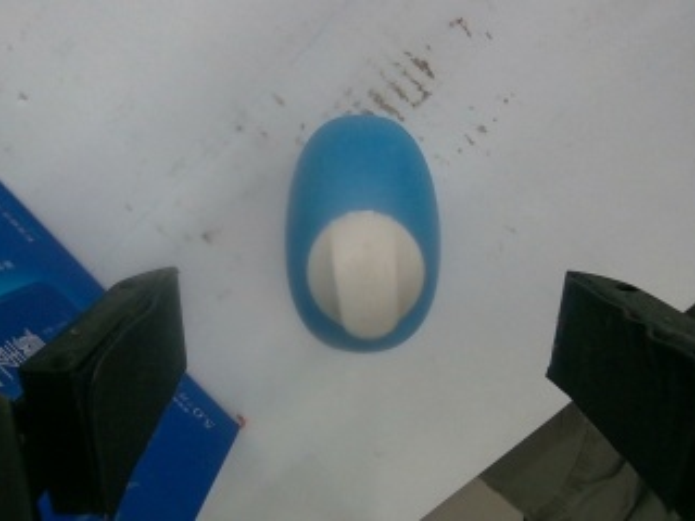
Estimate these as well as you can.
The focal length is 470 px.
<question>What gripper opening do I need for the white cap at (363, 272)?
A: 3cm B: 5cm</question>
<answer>A: 3cm</answer>
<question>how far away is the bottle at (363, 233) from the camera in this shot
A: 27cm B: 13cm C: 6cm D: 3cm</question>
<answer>B: 13cm</answer>
